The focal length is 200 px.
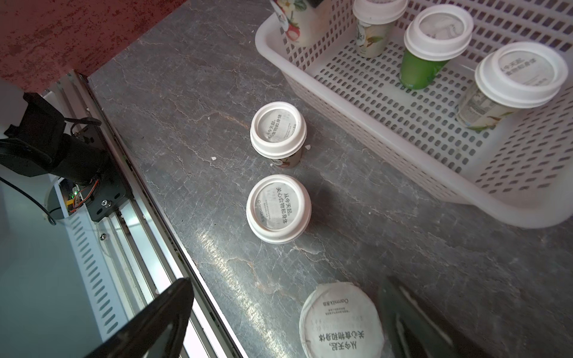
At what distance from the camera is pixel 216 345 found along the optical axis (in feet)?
0.815

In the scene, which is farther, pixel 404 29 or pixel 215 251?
pixel 404 29

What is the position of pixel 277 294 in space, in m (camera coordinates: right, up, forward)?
(-0.007, -0.142, 0.256)

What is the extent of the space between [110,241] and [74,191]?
12.1 centimetres

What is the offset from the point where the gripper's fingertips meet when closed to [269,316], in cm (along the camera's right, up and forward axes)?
(-1.8, -11.3, 15.5)

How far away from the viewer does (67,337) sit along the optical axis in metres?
0.279

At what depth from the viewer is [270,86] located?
37.2 centimetres

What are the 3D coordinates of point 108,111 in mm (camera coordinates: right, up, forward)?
(-368, 125, 422)

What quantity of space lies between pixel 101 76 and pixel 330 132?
543mm

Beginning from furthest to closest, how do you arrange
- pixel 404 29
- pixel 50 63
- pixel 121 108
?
1. pixel 50 63
2. pixel 121 108
3. pixel 404 29

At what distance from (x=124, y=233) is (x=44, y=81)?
1.500 ft

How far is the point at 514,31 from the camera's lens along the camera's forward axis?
0.255 metres

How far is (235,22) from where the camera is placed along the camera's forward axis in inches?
17.72

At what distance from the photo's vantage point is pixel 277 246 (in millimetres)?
275

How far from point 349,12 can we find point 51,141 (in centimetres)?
48.8

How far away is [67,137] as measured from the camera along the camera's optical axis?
307 millimetres

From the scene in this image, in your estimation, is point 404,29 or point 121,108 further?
point 121,108

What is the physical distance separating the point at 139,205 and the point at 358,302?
0.349 meters

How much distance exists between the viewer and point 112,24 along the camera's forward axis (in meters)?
0.497

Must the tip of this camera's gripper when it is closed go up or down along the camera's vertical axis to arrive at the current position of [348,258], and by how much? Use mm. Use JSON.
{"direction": "down", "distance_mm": 48}

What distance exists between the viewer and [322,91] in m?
0.218

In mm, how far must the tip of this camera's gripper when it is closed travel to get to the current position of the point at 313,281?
180

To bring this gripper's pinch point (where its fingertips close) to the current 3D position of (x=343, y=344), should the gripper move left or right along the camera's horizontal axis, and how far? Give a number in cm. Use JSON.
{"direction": "right", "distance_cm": 5.3}

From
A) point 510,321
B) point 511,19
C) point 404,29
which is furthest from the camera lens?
point 404,29

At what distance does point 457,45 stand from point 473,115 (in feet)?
0.271

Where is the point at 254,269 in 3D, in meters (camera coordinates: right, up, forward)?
(-0.038, -0.118, 0.271)

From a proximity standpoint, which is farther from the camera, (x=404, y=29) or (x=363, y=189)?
(x=404, y=29)
